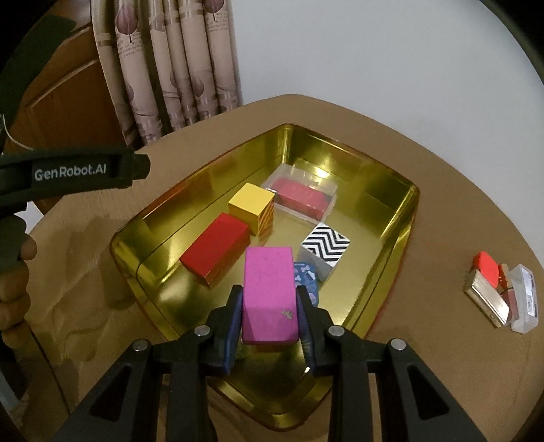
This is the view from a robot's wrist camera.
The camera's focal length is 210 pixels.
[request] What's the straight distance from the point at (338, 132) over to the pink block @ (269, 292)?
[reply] 316 mm
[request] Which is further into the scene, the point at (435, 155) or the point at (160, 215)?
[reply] The point at (435, 155)
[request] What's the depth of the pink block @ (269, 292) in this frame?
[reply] 111 mm
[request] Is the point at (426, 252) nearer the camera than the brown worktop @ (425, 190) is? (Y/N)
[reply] Y
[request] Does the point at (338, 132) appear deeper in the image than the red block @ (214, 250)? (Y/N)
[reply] Y
